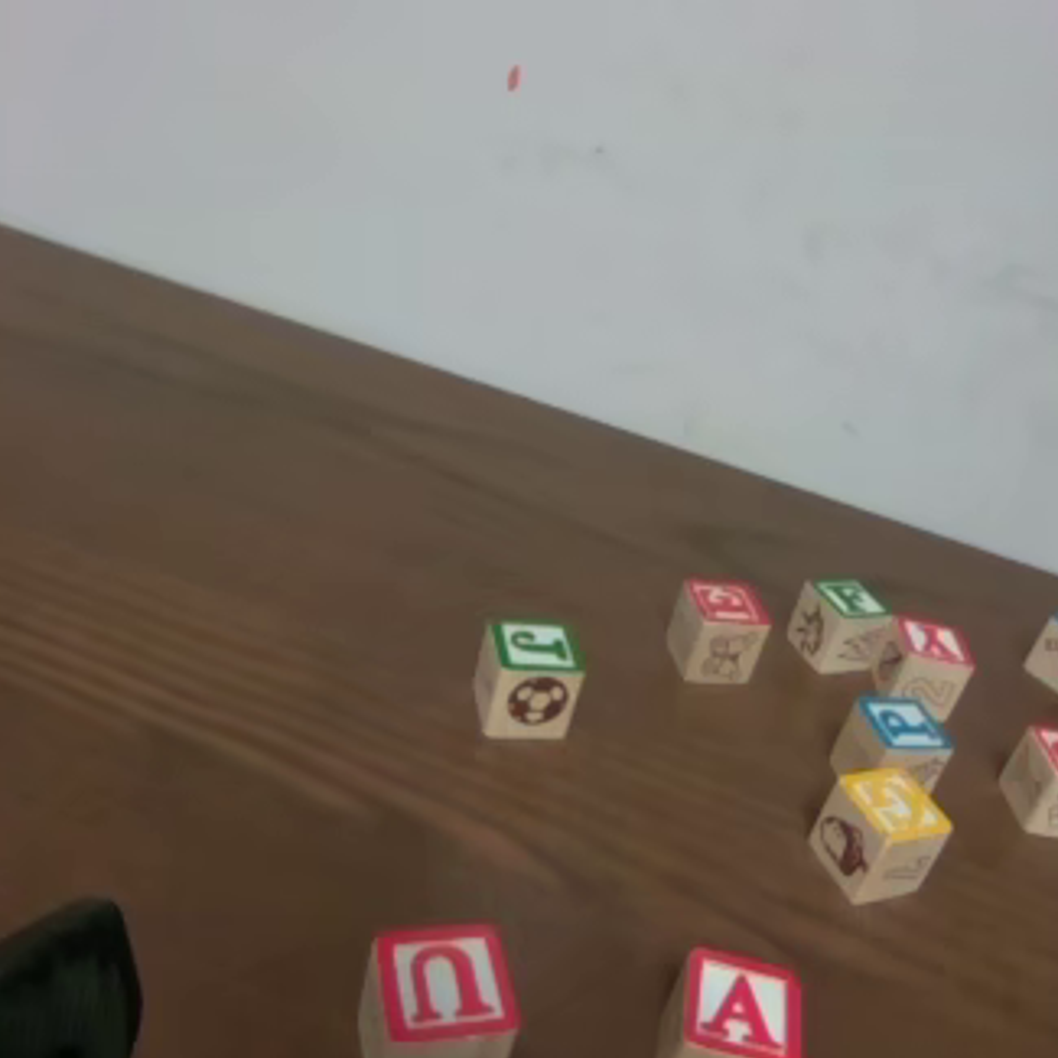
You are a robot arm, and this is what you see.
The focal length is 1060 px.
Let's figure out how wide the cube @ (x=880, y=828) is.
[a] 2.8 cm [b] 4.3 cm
b
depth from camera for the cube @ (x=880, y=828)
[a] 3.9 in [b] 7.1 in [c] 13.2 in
c
